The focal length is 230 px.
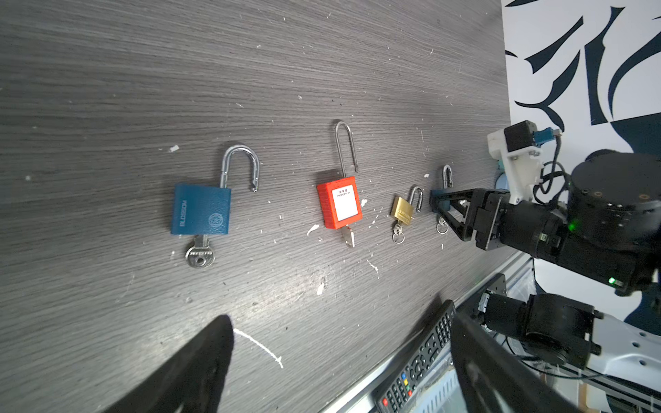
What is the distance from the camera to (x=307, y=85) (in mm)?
242

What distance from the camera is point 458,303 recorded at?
40.7 cm

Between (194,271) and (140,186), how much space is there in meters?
0.069

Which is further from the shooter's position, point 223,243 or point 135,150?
point 223,243

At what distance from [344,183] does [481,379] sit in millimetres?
184

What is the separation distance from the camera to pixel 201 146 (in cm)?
18.5

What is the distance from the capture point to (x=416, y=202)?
34.7 centimetres

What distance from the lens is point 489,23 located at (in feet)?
1.686

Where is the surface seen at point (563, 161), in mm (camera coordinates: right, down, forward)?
(544, -80, 560)

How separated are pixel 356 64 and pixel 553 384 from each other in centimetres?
92.5

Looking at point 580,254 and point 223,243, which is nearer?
point 223,243

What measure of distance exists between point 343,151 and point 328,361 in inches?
8.55

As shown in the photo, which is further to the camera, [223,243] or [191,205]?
[223,243]

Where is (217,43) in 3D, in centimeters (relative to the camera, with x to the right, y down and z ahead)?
(-10.2, -12.0, 19.3)

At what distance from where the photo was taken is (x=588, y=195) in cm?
18.7

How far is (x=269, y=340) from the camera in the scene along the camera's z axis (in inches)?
8.39

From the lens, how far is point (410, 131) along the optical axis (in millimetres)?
342
